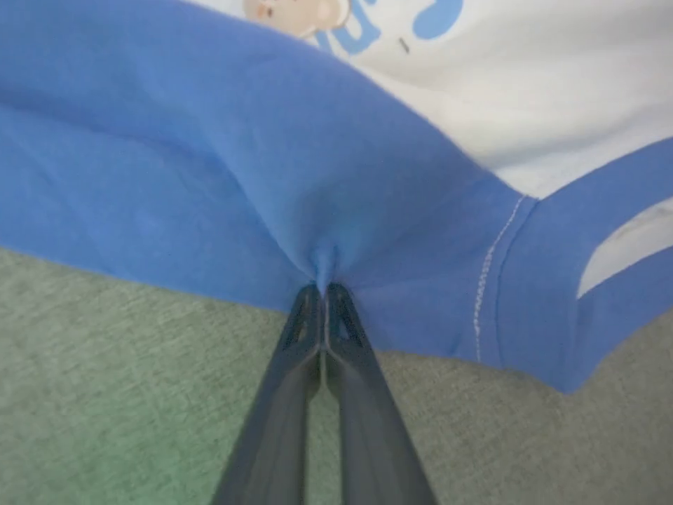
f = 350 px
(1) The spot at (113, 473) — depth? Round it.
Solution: 9cm
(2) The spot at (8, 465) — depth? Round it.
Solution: 9cm
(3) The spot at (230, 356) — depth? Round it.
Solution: 10cm
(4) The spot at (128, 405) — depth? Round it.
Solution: 9cm
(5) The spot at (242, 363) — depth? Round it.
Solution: 10cm
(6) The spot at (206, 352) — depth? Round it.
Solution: 10cm
